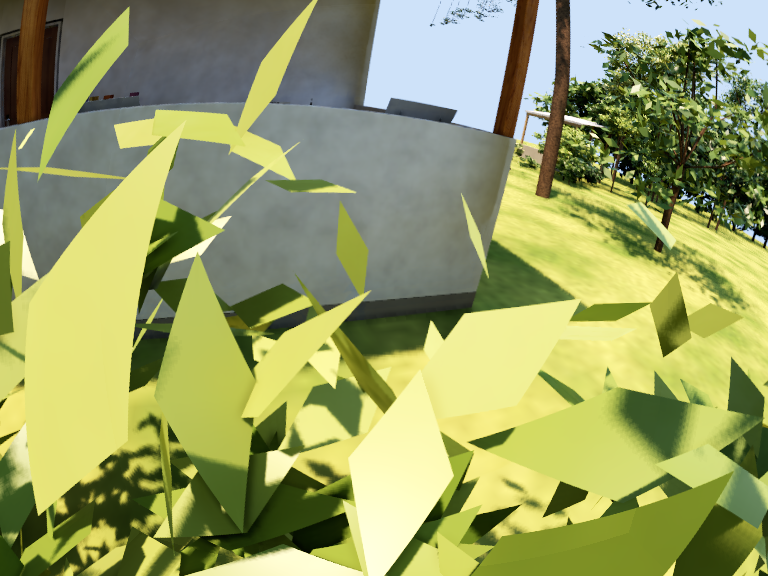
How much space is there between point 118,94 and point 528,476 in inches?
179.84

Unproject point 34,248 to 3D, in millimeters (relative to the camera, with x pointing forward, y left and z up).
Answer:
(1097, 1597, 180)

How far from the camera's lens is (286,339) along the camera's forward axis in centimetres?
20.5

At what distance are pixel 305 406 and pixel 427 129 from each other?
157.8 cm

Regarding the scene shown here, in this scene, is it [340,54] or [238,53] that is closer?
[238,53]

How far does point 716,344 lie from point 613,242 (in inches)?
106.47

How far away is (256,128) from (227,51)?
2.661m

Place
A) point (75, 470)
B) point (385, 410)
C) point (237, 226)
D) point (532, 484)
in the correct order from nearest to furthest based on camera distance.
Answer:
point (75, 470) → point (385, 410) → point (532, 484) → point (237, 226)

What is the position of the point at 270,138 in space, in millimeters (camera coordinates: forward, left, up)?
(1369, 472, 622)

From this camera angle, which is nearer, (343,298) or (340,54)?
(343,298)

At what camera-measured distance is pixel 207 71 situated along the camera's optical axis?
297.8 centimetres

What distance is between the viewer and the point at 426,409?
154 mm

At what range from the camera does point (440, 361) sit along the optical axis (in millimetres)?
174

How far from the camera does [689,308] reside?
308.5cm

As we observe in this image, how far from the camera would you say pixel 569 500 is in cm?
32.6

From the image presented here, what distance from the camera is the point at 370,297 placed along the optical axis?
1995 mm

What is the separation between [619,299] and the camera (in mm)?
2919

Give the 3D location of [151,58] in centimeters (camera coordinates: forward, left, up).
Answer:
(264.1, 238.1, 235.0)

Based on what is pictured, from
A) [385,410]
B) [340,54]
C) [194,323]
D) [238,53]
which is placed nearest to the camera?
[194,323]

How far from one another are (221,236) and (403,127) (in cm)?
96.8

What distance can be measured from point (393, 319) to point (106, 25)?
406.7cm

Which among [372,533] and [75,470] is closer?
[75,470]

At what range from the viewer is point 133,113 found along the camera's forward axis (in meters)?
1.073
